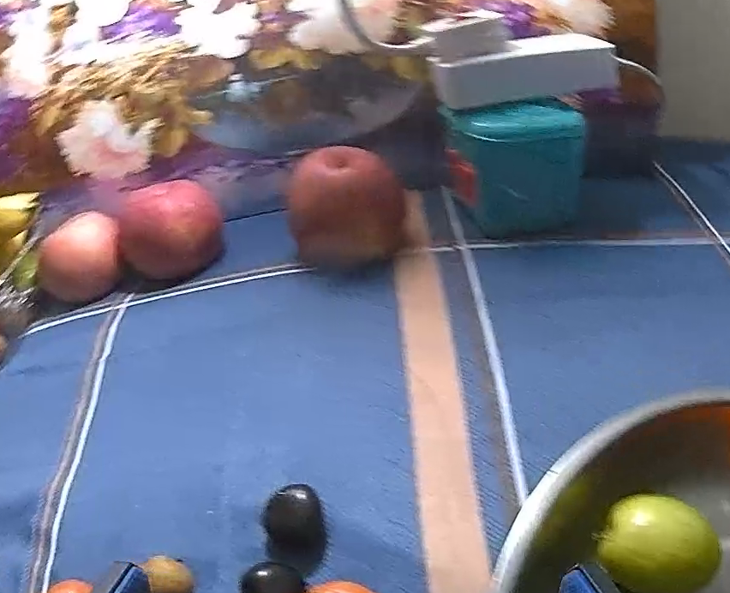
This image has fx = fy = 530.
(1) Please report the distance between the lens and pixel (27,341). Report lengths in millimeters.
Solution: Roughly 352 millimeters.
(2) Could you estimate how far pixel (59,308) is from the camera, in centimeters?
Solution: It's about 37.2 centimeters away.
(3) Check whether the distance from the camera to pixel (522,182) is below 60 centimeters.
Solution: yep
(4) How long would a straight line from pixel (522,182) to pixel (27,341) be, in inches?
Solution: About 14.9 inches.
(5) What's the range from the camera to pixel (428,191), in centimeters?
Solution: About 41.1 centimeters from the camera.
